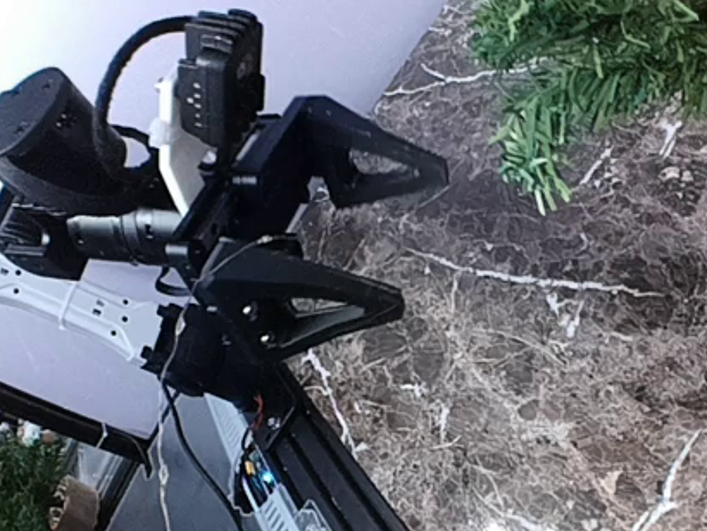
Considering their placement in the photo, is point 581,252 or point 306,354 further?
point 306,354

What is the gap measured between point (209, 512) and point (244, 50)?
565mm

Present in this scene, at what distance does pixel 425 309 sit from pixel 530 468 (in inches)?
7.60

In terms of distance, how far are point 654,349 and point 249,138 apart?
10.56 inches

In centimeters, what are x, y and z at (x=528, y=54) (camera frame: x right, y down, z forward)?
(4.7, -5.8, 15.0)

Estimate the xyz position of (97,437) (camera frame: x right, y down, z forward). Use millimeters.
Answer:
(-390, 251, 810)

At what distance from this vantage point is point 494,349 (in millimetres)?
439

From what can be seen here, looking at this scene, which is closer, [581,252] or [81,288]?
[581,252]

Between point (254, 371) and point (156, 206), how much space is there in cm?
39.6

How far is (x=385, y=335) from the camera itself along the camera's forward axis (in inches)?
21.51

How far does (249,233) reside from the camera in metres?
0.269

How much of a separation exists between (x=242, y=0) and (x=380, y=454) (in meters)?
0.604

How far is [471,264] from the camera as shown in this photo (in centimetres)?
50.3

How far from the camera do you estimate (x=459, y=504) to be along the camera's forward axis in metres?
0.391

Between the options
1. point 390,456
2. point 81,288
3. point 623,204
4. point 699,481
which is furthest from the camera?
point 81,288

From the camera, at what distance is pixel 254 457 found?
614 mm

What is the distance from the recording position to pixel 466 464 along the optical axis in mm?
404

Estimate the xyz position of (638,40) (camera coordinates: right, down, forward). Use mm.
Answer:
(86, -71, 158)

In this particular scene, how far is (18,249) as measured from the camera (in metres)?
0.321

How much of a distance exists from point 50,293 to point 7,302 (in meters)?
0.049

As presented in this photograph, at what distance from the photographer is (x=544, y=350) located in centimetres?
40.2

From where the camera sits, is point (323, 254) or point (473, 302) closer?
point (473, 302)

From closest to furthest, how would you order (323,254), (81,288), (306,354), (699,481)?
(699,481) < (81,288) < (306,354) < (323,254)
